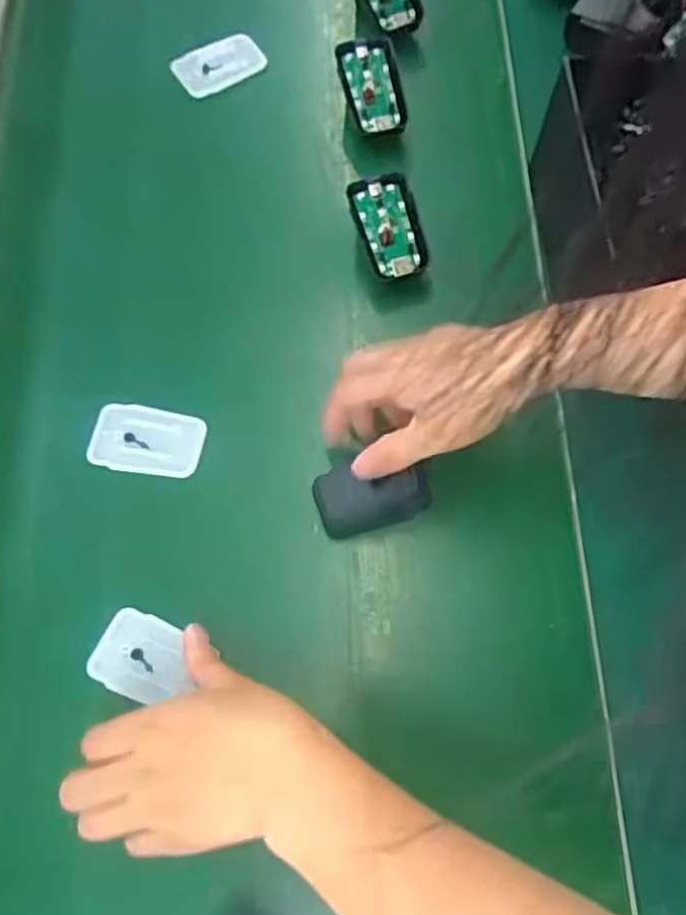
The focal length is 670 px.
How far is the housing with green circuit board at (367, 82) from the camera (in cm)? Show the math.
Opposite edges: (359, 39), (385, 136)
True size ≈ 7.5 cm
Size in pixels = √((385 - 359)² + (136 - 39)²) = 100 px
Depth = focal length × true size / size in pixels = 670 × 7.5 / 100 = 50.2 cm
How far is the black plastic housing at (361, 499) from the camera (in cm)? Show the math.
Opposite edges: (312, 498), (431, 498)
True size ≈ 7.3 cm
Size in pixels = 431 - 312 = 119 px
Depth = focal length × true size / size in pixels = 670 × 7.3 / 119 = 41.1 cm
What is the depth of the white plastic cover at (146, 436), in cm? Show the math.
Opposite edges: (92, 431), (202, 454)
True size ≈ 7.2 cm
Size in pixels = √((202 - 92)² + (454 - 431)²) = 112 px
Depth = focal length × true size / size in pixels = 670 × 7.2 / 112 = 43.1 cm
